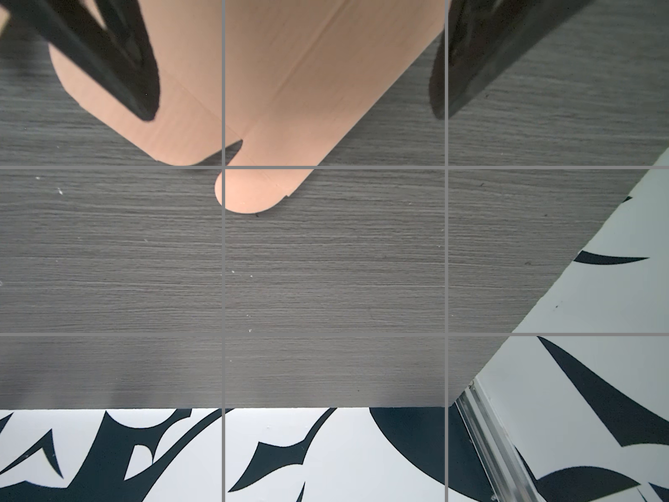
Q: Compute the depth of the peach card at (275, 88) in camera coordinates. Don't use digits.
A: one hundred fifty-one millimetres
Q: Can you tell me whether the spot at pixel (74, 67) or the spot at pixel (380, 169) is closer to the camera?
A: the spot at pixel (74, 67)
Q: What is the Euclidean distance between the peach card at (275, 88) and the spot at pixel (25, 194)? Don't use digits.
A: one hundred seventy-two millimetres
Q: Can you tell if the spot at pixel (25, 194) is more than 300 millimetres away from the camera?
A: no
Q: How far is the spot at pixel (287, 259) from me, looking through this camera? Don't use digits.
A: two hundred twenty-one millimetres
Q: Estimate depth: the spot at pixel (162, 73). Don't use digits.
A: one hundred thirty-seven millimetres
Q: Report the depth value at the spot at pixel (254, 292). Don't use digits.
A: two hundred thirty-seven millimetres
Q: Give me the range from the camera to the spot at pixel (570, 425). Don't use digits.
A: three hundred thirty-five millimetres
